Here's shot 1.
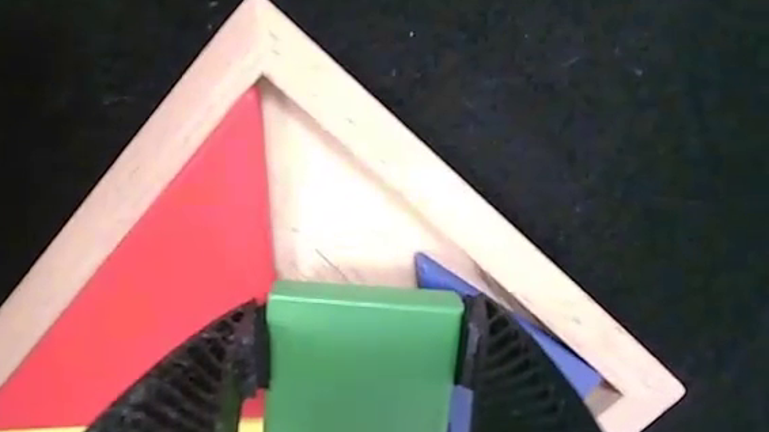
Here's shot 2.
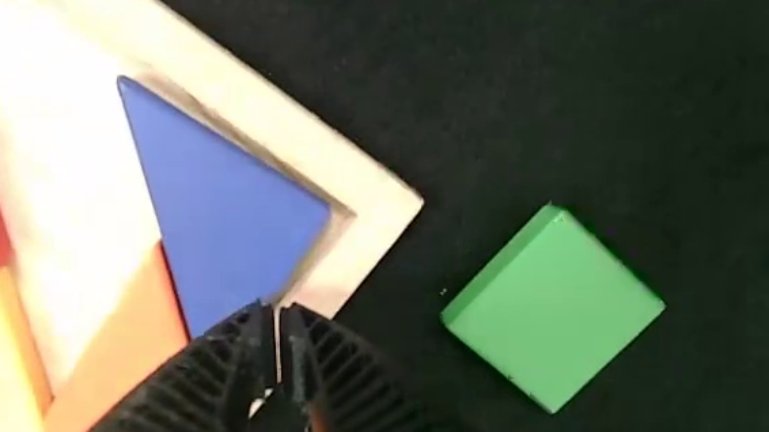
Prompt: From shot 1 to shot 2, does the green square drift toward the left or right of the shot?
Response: right

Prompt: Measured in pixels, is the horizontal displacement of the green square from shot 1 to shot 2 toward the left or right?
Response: right

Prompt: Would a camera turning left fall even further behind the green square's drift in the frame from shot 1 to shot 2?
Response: yes

